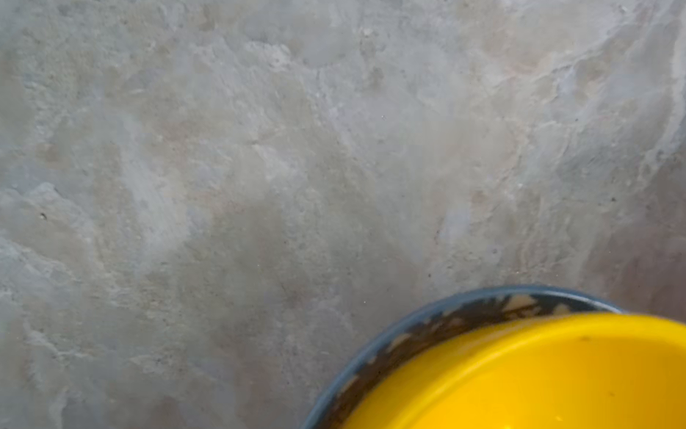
Can you tell how far the surface at (x=266, y=199) is from the camera, in millimetres? Answer in a sentence. Answer: Measured from the camera, the surface at (x=266, y=199) is 159 mm away.
Answer this for the image: the surface at (x=527, y=232) closer to the camera than the surface at (x=98, y=92)? (Y/N) Answer: N
Is the surface at (x=189, y=405) or the surface at (x=421, y=65) the nearer one? Answer in a sentence. Answer: When the surface at (x=189, y=405) and the surface at (x=421, y=65) are compared by distance to the camera, the closer is the surface at (x=189, y=405).
